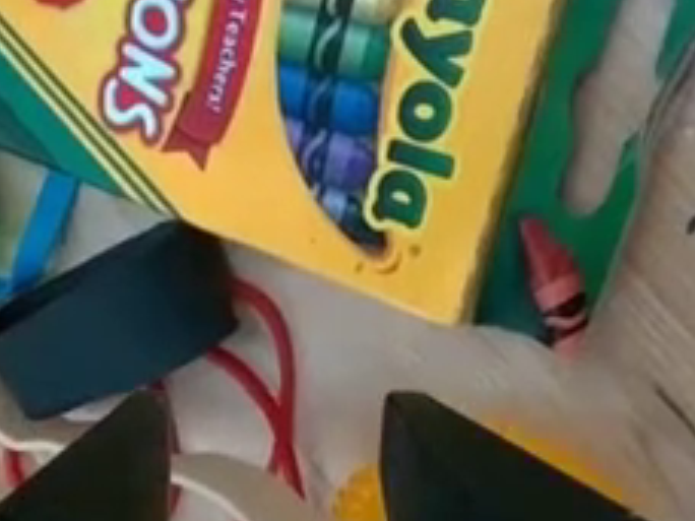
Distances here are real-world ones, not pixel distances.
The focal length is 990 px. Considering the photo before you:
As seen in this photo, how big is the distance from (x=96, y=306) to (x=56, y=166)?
0.084 ft

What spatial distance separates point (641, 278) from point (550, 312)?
13 mm

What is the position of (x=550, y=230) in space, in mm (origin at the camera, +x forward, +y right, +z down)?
(136, 26, -4)

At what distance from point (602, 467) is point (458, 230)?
41 millimetres

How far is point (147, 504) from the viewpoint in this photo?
82 millimetres

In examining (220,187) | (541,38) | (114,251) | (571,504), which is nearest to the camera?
(571,504)

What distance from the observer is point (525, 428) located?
5.91 inches

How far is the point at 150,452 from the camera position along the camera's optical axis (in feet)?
0.286

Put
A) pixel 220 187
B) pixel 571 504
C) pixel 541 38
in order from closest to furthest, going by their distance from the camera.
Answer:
pixel 571 504 < pixel 541 38 < pixel 220 187

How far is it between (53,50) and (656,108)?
0.298 feet

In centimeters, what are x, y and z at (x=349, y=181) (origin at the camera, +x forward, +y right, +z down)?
(13.9, 0.0, -1.1)

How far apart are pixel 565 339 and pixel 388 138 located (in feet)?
0.119

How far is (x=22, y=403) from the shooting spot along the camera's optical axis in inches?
6.86

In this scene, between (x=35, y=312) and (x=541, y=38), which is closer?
(x=541, y=38)

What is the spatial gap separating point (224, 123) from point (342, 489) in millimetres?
64

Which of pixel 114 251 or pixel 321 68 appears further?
pixel 114 251

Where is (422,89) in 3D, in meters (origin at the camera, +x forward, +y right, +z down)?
(0.133, 0.009, -0.022)

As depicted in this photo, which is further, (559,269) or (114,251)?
(114,251)

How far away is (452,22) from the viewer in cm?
12.9

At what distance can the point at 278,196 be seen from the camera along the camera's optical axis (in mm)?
144

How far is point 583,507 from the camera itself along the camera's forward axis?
7.9cm

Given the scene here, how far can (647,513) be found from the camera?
0.474 feet

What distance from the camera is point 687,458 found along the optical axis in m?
0.140
